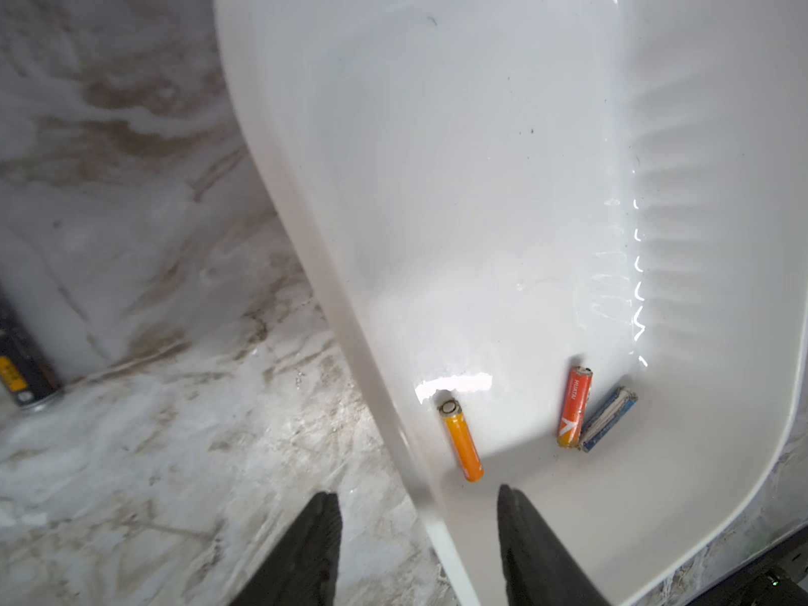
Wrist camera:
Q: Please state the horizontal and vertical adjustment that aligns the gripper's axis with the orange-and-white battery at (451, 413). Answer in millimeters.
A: Aligning the claw with the orange-and-white battery at (451, 413) in the end effector's frame takes 14 mm right and 23 mm down.
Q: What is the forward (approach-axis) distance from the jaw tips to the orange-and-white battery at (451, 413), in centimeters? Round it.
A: The forward offset of the orange-and-white battery at (451, 413) from the gripper's fingertips along the approach axis is 6 cm.
